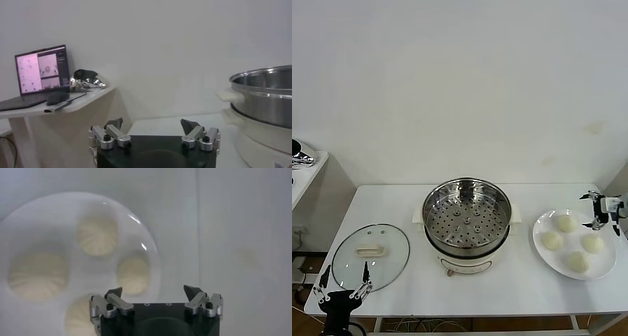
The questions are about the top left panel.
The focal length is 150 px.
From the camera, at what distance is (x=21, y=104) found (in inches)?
24.19

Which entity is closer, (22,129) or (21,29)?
(22,129)

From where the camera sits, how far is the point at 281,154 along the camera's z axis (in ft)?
0.970

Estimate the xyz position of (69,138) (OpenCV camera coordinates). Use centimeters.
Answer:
(-48.0, 33.4, 92.7)

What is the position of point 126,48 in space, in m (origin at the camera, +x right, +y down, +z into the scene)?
(-0.103, -0.187, 0.767)

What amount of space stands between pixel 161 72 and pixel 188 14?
0.966ft

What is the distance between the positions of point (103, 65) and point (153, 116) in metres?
0.382

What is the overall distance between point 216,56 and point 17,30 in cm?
111.1

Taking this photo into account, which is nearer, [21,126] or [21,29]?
[21,126]

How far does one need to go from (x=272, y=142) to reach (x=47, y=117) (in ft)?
3.551

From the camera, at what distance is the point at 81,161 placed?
940 mm

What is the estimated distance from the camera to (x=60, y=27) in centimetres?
81.8

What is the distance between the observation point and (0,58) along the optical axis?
3.035 ft

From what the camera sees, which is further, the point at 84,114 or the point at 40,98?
the point at 84,114

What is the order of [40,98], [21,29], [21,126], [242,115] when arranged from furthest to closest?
[21,29], [21,126], [40,98], [242,115]

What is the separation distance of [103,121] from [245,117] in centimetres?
72.1

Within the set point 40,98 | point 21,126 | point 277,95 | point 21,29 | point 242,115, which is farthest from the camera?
point 21,29

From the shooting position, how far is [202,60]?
708 millimetres

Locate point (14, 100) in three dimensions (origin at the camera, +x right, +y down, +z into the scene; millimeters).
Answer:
(-671, 78, 755)

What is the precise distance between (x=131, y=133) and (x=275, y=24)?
77.8 cm

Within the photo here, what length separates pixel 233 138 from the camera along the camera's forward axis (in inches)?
20.37

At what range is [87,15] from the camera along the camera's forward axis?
0.777 metres

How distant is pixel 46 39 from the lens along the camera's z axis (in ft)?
2.780
